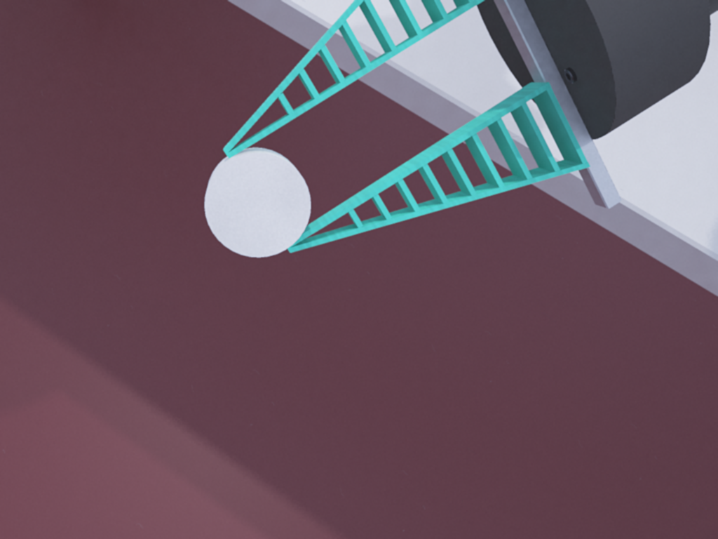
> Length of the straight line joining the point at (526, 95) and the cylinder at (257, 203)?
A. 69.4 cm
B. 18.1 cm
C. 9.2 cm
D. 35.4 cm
C
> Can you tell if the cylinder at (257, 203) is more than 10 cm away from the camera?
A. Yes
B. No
A
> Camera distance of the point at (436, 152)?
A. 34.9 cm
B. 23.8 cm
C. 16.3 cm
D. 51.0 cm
B
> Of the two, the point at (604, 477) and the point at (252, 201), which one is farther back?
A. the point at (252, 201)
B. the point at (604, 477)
B
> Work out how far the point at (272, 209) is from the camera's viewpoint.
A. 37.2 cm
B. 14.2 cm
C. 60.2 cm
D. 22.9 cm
D
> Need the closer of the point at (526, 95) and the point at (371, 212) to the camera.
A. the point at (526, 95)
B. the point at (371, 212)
A
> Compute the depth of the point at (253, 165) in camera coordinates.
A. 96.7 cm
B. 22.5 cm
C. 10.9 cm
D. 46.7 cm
B
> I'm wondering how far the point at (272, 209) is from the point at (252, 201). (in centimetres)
0.6 cm.
